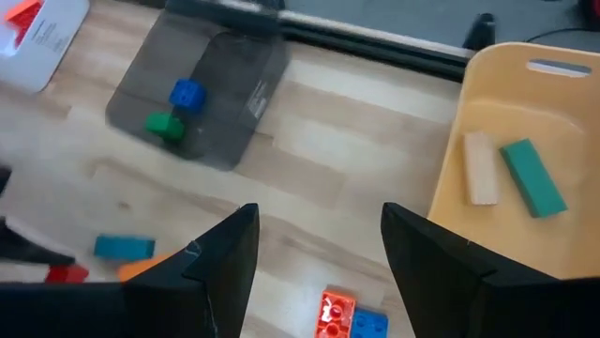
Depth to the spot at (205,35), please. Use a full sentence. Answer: From the viewpoint of this photo, the spot at (205,35) is 16.3 in away.
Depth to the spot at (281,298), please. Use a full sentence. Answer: From the viewpoint of this photo, the spot at (281,298) is 12.6 in away.
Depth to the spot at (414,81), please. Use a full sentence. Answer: From the viewpoint of this photo, the spot at (414,81) is 13.7 in away.
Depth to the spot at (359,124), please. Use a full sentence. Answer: From the viewpoint of this photo, the spot at (359,124) is 13.8 in away.
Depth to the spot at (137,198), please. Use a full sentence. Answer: From the viewpoint of this photo, the spot at (137,198) is 15.2 in away.
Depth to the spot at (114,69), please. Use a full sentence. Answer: From the viewpoint of this photo, the spot at (114,69) is 17.6 in away.
